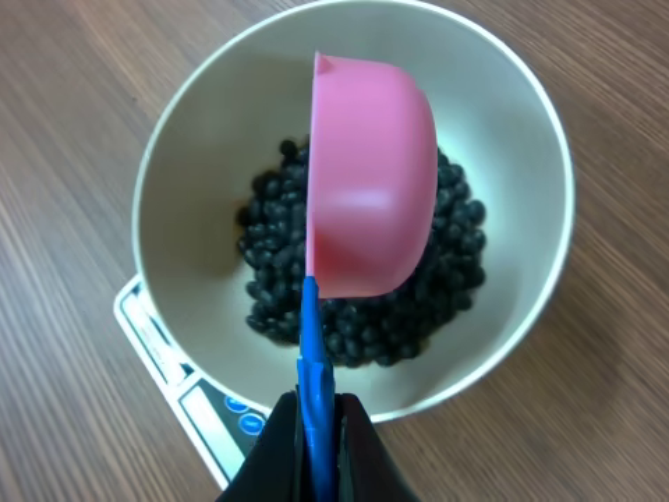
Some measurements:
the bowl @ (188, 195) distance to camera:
210 millimeters.
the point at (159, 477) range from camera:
266 millimeters.
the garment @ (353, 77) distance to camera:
Not in this picture.
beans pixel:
(278, 272)
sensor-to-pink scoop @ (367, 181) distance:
121 millimeters.
